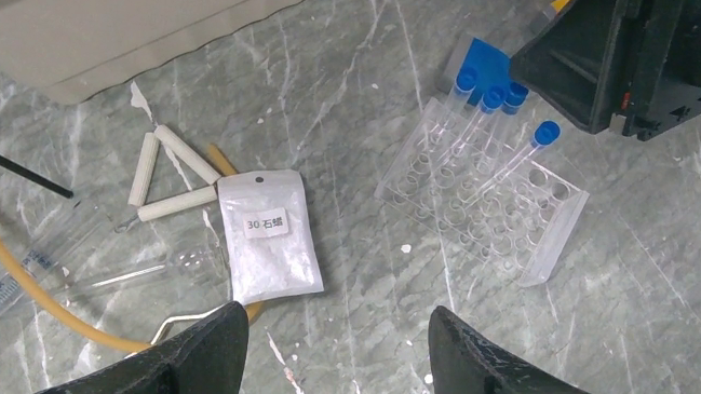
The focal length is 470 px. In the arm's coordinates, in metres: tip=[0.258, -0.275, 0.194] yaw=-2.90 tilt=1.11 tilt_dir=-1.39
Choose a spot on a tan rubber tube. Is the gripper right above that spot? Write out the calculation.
Tan rubber tube: pixel (1, 257)
Spot straight below the gripper: (317, 339)
Offset right in the picture ≈ -0.199 m
Offset up in the picture ≈ 0.045 m
Picture right, in the arm's axes = (cos(yaw), sin(yaw)) = (cos(-2.90), sin(-2.90)) = (-0.971, -0.239)
Picture up, in the arm's axes = (-sin(yaw), cos(yaw)) = (0.239, -0.971)
Move = offset right × picture right + offset up × picture up = -0.199 × (-0.971, -0.239) + 0.045 × (0.239, -0.971) = (0.204, 0.004) m
Goal = tip + move = (0.258, -0.275) + (0.204, 0.004) = (0.462, -0.271) m
Length of the move = √(0.204² + 0.004²) = 0.204 m
Lined up (within 0.02 m)? 0.204 ≥ 0.02, so no
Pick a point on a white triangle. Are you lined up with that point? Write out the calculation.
White triangle: pixel (170, 180)
Spot straight below the gripper: (317, 339)
Offset right in the picture ≈ -0.110 m
Offset up in the picture ≈ 0.111 m
Picture right, in the arm's axes = (cos(yaw), sin(yaw)) = (cos(-2.90), sin(-2.90)) = (-0.971, -0.239)
Picture up, in the arm's axes = (-sin(yaw), cos(yaw)) = (0.239, -0.971)
Move = offset right × picture right + offset up × picture up = -0.110 × (-0.971, -0.239) + 0.111 × (0.239, -0.971) = (0.133, -0.081) m
Goal = tip + move = (0.258, -0.275) + (0.133, -0.081) = (0.391, -0.356) m
Length of the move = √(0.133² + (-0.081)²) = 0.156 m
Lined up (within 0.02 m)? 0.156 ≥ 0.02, so no
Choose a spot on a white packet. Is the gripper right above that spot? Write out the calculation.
White packet: pixel (270, 235)
Spot straight below the gripper: (317, 339)
Offset right in the picture ≈ -0.035 m
Offset up in the picture ≈ 0.068 m
Picture right, in the arm's axes = (cos(yaw), sin(yaw)) = (cos(-2.90), sin(-2.90)) = (-0.971, -0.239)
Picture up, in the arm's axes = (-sin(yaw), cos(yaw)) = (0.239, -0.971)
Move = offset right × picture right + offset up × picture up = -0.035 × (-0.971, -0.239) + 0.068 × (0.239, -0.971) = (0.050, -0.058) m
Goal = tip + move = (0.258, -0.275) + (0.050, -0.058) = (0.308, -0.333) m
Length of the move = √(0.050² + (-0.058)²) = 0.077 m
Lined up (within 0.02 m)? 0.077 ≥ 0.02, so no
